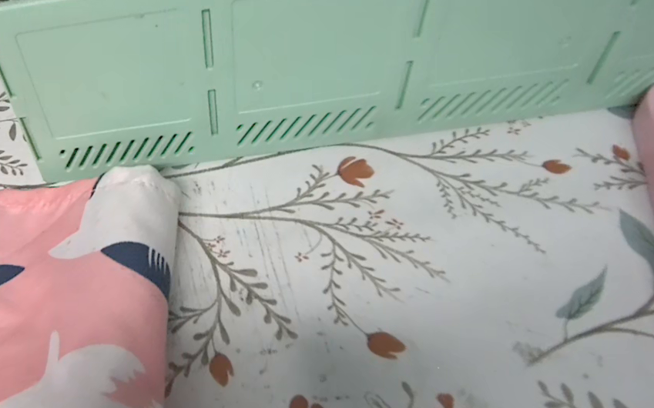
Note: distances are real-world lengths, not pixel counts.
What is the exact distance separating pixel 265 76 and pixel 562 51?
0.392 ft

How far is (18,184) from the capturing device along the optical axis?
220 mm

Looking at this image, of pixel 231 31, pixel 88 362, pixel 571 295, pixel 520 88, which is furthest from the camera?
pixel 520 88

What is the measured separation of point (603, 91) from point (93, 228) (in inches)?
8.85

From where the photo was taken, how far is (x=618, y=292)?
0.742ft

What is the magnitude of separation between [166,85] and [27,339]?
106 mm

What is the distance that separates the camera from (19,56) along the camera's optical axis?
169 mm

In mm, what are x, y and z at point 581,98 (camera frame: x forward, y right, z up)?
(267, 104, 44)

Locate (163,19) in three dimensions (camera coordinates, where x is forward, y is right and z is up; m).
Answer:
(0.177, -0.059, 0.063)

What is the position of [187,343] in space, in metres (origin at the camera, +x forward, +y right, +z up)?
(0.189, -0.052, -0.048)

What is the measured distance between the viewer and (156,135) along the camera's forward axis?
216 mm

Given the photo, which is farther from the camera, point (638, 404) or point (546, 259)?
point (546, 259)

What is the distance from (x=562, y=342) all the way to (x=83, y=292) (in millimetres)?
165

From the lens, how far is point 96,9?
0.541ft

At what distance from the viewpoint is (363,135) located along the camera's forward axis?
0.251 metres

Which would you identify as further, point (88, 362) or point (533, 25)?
point (533, 25)

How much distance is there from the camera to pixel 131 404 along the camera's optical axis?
14.6 centimetres

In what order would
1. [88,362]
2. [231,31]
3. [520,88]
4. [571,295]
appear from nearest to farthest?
[88,362], [231,31], [571,295], [520,88]

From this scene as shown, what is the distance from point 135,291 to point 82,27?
9.1 cm

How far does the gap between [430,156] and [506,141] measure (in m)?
0.034

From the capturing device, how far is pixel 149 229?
7.45 inches

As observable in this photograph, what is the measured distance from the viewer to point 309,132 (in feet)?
0.785

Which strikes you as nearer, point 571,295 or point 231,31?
point 231,31
